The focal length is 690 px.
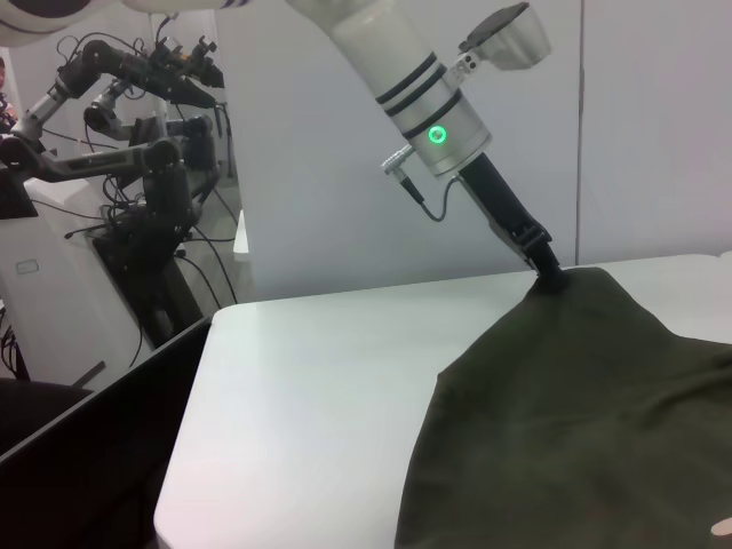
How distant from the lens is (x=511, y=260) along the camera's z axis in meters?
0.847

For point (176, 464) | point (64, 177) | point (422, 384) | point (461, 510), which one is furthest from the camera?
point (64, 177)

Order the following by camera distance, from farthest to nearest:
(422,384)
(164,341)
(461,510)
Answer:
(164,341), (422,384), (461,510)

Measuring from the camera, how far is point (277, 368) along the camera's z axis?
63.9 centimetres

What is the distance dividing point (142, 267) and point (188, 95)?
0.476 meters

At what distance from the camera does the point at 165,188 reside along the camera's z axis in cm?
159.7

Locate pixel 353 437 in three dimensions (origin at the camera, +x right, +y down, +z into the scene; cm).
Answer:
(-1.4, 11.9, 51.6)

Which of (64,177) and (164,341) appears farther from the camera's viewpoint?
(164,341)

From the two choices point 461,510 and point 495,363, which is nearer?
point 461,510

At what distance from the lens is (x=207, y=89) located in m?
1.713

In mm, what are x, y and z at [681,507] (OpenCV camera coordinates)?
(179, 133, 405)

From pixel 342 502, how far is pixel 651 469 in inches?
7.73

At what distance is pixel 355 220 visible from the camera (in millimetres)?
819

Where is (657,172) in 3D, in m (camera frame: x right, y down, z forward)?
(0.335, -0.124, 0.822)

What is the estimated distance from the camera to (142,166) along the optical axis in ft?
5.126

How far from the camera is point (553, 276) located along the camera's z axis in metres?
0.648

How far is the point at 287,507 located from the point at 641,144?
23.48 inches

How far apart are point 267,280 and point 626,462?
503 mm

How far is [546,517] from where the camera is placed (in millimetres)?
411

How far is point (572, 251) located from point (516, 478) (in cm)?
45.8

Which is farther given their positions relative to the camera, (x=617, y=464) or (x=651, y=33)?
(x=651, y=33)

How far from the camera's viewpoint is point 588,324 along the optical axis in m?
0.617

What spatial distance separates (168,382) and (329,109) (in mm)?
341
